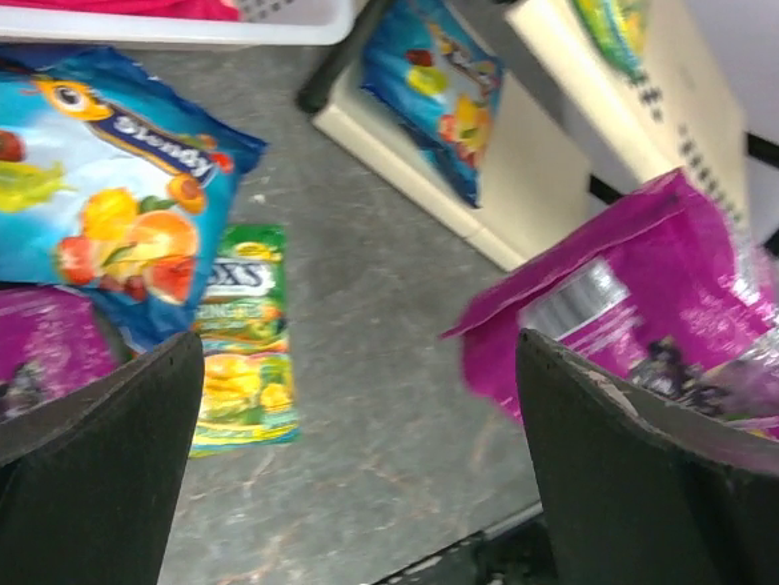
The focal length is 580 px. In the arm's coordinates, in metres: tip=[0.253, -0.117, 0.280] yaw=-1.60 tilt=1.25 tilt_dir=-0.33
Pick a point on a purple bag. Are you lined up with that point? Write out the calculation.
Purple bag: pixel (655, 292)
Going straight down, the gripper lands at: (62, 388)
Gap right in the image ≈ 0.137 m
Gap up in the image ≈ 0.027 m
Image right, in the arm's axes = (cos(yaw), sin(yaw)) = (cos(-1.60), sin(-1.60)) = (-0.029, -1.000)
Image up, in the arm's axes = (-sin(yaw), cos(yaw)) = (1.000, -0.029)
Move = gap right · image right + gap up · image up = 0.137 · (-0.029, -1.000) + 0.027 · (1.000, -0.029) = (0.023, -0.138) m
New position = tip + move = (0.253, -0.117) + (0.023, -0.138) = (0.276, -0.255) m
Length of the move = √(0.023² + (-0.138)²) = 0.140 m
Lined up (within 0.02 m)? 0.140 ≥ 0.02, so no
